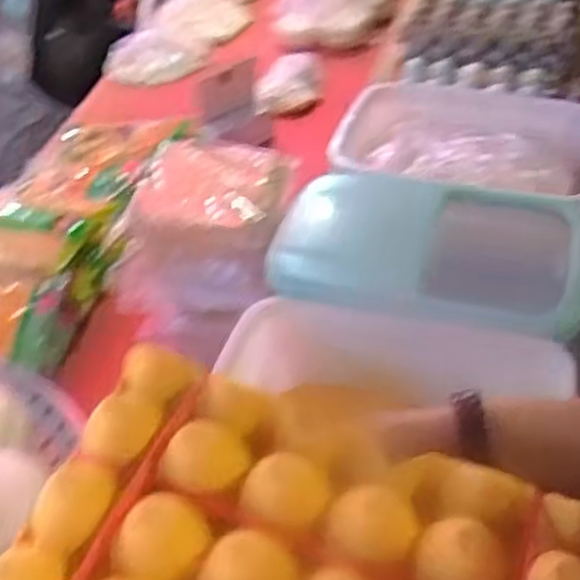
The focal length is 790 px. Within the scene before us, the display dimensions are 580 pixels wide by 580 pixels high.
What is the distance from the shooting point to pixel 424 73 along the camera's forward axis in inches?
57.08

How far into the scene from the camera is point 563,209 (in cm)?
92.3

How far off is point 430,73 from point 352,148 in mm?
439

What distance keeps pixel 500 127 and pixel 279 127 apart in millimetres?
532

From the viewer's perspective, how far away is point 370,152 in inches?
43.17

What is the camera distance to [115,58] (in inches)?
71.14

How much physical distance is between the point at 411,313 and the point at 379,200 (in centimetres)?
16.4

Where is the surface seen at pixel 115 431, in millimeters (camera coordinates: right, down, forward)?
(-99, 81, 446)

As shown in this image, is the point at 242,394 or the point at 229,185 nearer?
the point at 242,394

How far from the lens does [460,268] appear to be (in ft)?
2.81

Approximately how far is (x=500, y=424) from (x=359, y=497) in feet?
0.33

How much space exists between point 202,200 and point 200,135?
0.49 metres

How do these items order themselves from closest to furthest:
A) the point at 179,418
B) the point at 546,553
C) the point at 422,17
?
the point at 546,553 < the point at 179,418 < the point at 422,17

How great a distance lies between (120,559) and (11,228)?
2.946ft

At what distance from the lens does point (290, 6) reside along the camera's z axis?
1.72 m

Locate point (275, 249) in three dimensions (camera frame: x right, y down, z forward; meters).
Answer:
(-0.015, -0.043, 0.856)

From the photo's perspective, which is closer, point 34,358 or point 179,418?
point 179,418

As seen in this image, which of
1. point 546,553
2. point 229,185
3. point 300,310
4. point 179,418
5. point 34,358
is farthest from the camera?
point 34,358

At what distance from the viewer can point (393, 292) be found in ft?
2.74

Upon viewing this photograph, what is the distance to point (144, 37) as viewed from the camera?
5.824 ft

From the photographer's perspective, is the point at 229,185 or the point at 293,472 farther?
the point at 229,185

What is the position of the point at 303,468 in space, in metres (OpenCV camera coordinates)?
(0.007, 0.097, 0.424)

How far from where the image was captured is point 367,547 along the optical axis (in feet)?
1.34
